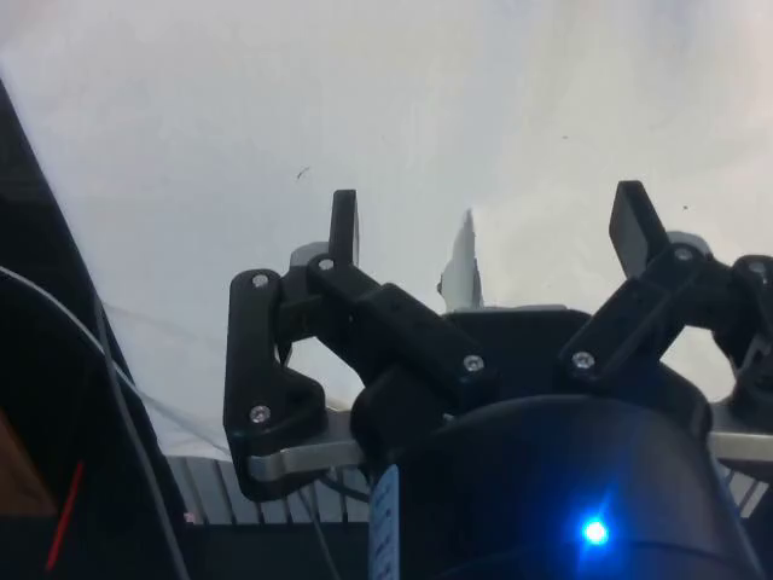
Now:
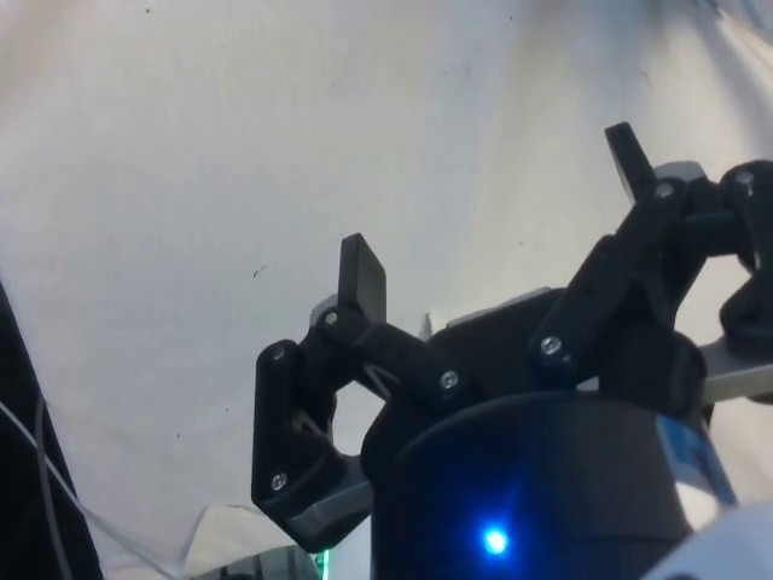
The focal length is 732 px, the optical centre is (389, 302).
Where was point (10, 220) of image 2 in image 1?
[54, 130]
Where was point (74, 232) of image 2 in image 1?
[118, 140]
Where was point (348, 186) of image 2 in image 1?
[390, 86]
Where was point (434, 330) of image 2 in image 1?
[474, 225]
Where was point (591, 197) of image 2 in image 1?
[636, 89]
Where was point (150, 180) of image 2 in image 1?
[191, 86]
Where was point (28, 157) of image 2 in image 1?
[68, 67]
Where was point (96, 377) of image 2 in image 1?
[147, 277]
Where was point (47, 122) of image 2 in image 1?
[85, 30]
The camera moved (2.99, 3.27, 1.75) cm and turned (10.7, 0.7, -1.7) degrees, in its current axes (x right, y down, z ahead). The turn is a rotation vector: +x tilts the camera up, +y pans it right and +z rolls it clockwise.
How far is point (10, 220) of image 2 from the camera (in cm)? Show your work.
Same point in image 1: (54, 130)
Lens distortion: small
With the camera's turn undone = (54, 130) rotated by (-10.7, -0.7, 1.7) degrees = (55, 259)
Disparity in x = 55 - 10 = 45 px
Pixels from centre = 55 - 389 = -334 px
Depth = (focal length * move right - pixels from centre * move ahead) / disparity = (732 * 2.99 - (-334) * 1.75) / 45 = (2188.68 - (-584.5)) / 45 = 2773.18 / 45 = 61.6 cm
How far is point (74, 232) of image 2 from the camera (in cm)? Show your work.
Same point in image 1: (118, 140)
Lens distortion: small
With the camera's turn undone = (118, 140) rotated by (-10.7, -0.7, 1.7) degrees = (117, 271)
Disparity in x = 117 - 74 = 43 px
Pixels from centre = 117 - 389 = -272 px
Depth = (focal length * move right - pixels from centre * move ahead) / disparity = (732 * 2.99 - (-272) * 1.75) / 43 = (2188.68 - (-476)) / 43 = 2664.68 / 43 = 62.0 cm
